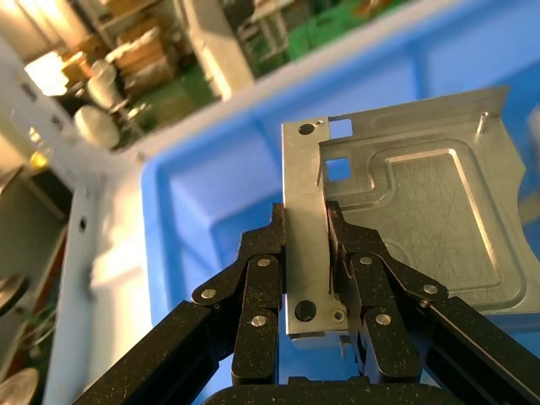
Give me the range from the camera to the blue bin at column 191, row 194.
272 millimeters or so.
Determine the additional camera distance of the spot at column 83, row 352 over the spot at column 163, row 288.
Close to 92 millimeters.
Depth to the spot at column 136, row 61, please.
Maybe 3211 millimeters.
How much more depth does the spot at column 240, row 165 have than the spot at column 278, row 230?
Roughly 128 millimeters.
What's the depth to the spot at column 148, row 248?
Maybe 198 millimeters.
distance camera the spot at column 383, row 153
196 millimeters or so.
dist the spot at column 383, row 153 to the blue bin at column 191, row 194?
Best guess: 142 millimeters.
